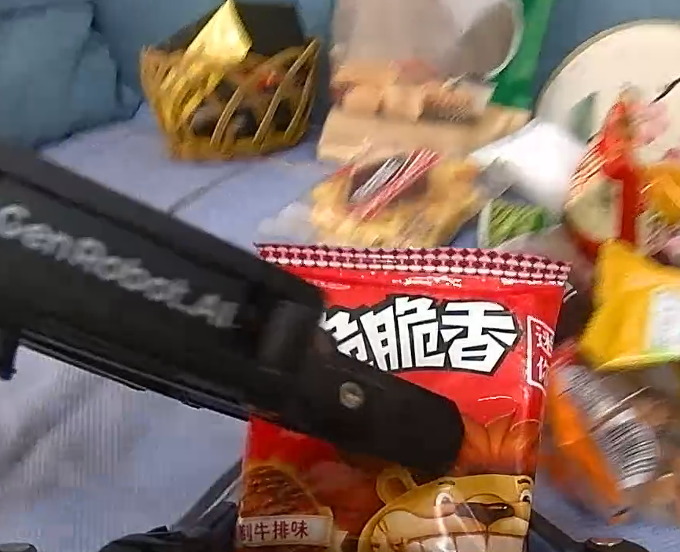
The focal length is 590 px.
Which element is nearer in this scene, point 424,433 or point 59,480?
point 424,433

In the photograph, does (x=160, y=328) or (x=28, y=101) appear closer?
(x=160, y=328)

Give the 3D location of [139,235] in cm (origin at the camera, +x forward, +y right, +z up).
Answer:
(7.0, -2.5, 0.6)

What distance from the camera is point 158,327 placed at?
0.236ft

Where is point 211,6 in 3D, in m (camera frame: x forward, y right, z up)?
(0.521, -0.127, 0.267)

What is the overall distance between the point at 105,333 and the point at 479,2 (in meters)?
0.36

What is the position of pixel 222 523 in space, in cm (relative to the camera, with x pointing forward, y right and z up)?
(11.4, -2.6, -5.2)

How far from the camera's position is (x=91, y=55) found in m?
0.56

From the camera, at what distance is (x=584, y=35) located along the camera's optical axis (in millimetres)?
363

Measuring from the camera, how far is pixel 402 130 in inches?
15.14

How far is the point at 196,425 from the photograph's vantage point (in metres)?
0.22

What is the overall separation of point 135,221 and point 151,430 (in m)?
0.17

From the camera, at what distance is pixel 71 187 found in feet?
0.21

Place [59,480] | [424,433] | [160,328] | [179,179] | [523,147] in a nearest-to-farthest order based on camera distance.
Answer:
[160,328]
[424,433]
[59,480]
[523,147]
[179,179]

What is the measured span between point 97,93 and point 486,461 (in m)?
0.58

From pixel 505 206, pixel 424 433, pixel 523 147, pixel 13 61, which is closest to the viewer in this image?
pixel 424 433

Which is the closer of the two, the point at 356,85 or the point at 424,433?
the point at 424,433

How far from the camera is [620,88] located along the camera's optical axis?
358 mm

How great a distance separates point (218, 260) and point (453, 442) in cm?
6.9

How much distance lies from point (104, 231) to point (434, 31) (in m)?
0.34

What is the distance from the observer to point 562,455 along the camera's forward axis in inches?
6.79

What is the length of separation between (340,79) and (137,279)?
35.7cm

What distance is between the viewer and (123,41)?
1.935ft
